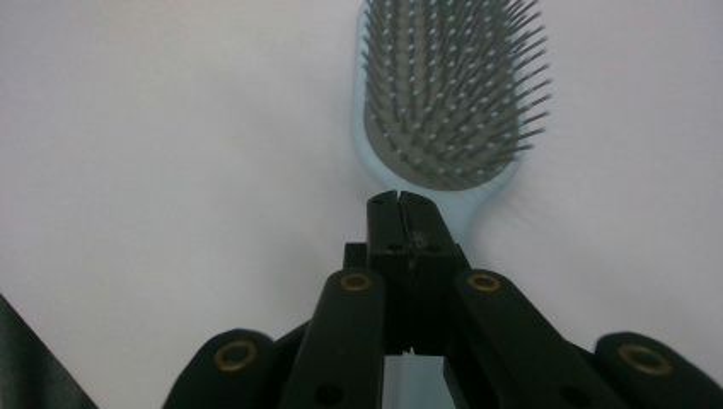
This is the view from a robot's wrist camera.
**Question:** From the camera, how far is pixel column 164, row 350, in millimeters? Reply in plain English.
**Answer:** Pixel column 164, row 350 sits 137 mm from the camera.

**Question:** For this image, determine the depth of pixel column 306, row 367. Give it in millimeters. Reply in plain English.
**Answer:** From where the picture was taken, pixel column 306, row 367 is about 53 mm away.

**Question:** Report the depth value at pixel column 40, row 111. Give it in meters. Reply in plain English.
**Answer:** The camera is separated from pixel column 40, row 111 by 0.160 m.

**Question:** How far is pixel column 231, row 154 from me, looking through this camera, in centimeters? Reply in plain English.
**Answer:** From the lens, pixel column 231, row 154 is about 15.9 cm away.

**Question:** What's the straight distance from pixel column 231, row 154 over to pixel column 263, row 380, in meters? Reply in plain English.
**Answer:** A string stretched from pixel column 231, row 154 to pixel column 263, row 380 would measure 0.123 m.

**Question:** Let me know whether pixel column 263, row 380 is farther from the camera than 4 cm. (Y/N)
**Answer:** Y.

